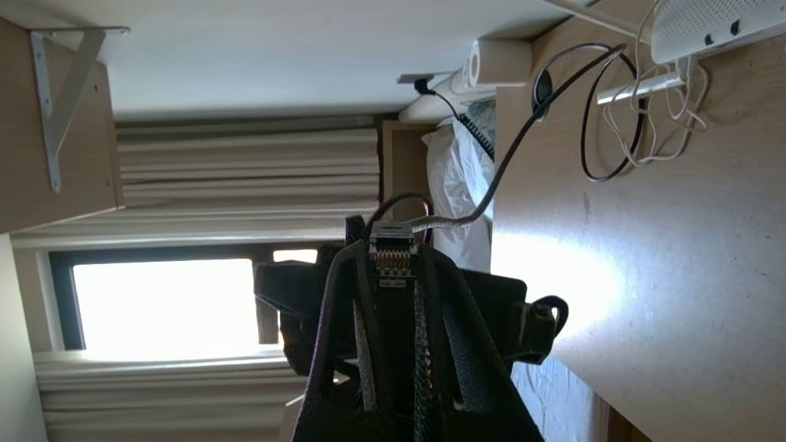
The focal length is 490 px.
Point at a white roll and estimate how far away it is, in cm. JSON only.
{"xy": [500, 62], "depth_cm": 89.6}
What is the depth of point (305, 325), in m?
0.267
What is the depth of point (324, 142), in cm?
211.4
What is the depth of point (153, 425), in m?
2.874
